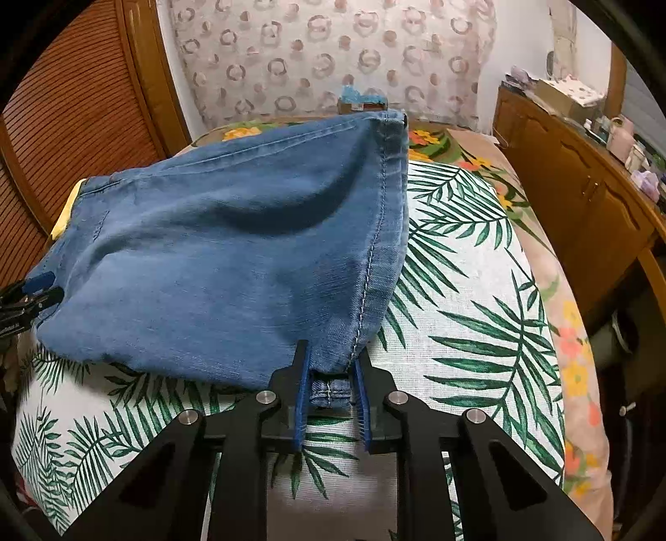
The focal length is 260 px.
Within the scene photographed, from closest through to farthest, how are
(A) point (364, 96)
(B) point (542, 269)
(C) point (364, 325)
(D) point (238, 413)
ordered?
(D) point (238, 413), (C) point (364, 325), (B) point (542, 269), (A) point (364, 96)

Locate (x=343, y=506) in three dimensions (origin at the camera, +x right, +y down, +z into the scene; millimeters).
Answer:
(5, 102, 85)

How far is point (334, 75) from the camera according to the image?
1.30 m

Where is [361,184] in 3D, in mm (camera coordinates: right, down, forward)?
(17, -59, 145)

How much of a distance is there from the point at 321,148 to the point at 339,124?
2.2 cm

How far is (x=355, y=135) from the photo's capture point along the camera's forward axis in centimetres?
14.6

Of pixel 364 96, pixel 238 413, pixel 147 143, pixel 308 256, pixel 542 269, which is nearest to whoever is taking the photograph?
pixel 238 413

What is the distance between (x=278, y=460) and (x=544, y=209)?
1474 millimetres

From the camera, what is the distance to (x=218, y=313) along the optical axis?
12.8 cm

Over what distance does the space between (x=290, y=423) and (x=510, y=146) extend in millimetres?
1851

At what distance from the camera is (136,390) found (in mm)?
118

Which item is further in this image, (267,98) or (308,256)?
(267,98)

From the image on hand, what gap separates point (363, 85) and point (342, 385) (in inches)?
72.49

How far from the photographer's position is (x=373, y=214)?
13.2 cm

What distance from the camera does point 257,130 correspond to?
3.308 ft

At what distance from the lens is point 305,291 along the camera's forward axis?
128mm

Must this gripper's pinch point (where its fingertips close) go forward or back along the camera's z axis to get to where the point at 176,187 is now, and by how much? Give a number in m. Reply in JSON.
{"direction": "forward", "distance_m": 0.054}

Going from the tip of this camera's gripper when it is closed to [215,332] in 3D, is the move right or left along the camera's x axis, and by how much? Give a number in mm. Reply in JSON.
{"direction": "left", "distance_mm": 61}

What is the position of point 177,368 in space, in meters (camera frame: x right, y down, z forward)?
(-0.078, 0.043, 0.109)

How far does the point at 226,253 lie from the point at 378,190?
3.90 inches

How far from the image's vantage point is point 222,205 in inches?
6.14

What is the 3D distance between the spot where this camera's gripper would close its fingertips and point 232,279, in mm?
71

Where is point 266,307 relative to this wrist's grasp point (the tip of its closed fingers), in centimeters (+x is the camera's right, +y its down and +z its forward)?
(-3.5, -2.4, 0.1)

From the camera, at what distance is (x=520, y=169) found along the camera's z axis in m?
1.13

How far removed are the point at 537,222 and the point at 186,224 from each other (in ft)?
2.35

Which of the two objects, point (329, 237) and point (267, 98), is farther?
point (267, 98)

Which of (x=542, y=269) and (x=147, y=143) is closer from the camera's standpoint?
(x=542, y=269)
